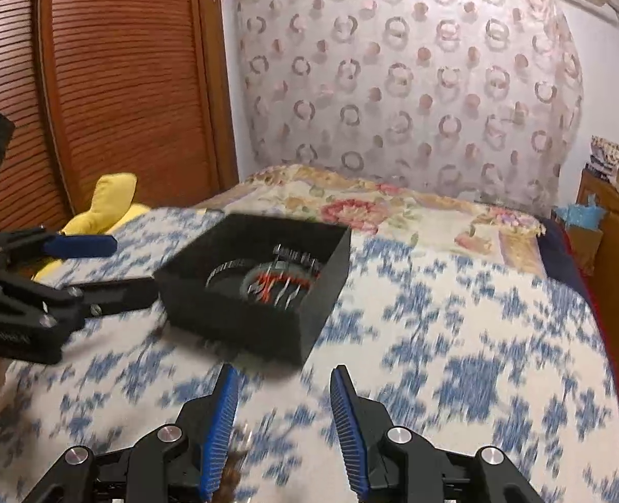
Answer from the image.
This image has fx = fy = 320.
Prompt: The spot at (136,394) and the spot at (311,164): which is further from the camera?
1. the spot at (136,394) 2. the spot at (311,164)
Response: 2.

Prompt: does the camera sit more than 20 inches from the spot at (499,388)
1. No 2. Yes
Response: 1.

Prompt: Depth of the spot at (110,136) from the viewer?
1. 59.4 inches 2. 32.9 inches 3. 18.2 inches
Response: 2.

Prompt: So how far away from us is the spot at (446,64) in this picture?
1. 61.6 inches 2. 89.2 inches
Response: 1.

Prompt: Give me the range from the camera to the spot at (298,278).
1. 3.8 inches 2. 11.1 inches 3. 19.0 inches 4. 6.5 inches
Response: 2.

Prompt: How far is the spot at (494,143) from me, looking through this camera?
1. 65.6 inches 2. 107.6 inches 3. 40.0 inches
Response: 1.

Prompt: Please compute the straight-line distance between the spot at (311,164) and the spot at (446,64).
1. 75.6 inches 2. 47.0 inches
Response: 2.

